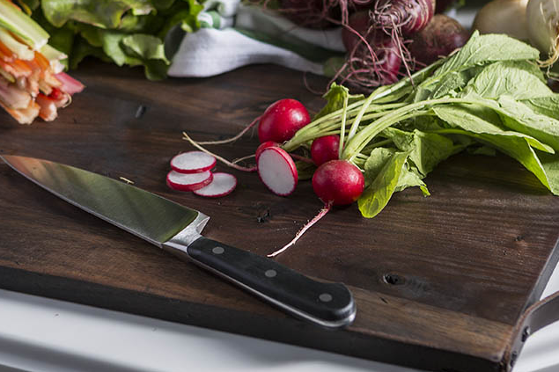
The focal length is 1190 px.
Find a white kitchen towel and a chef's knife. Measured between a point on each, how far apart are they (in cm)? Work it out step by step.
White kitchen towel: pixel (249, 41), depth ≈ 99.4 cm
Chef's knife: pixel (190, 239), depth ≈ 72.8 cm
Gap in the image plane ≈ 14.0 cm
Depth gap = 99.4 - 72.8 = 26.6 cm
Total distance = sqrt(gap in the image plane^2 + depth gap^2) = sqrt(14.0^2 + 26.6^2) = 30.1 cm
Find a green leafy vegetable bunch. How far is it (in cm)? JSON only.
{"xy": [463, 120], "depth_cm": 77.8}
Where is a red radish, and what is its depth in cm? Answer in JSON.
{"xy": [331, 191], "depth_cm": 75.7}
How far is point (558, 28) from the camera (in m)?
0.877
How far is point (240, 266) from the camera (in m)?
0.693
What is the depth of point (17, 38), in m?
0.911
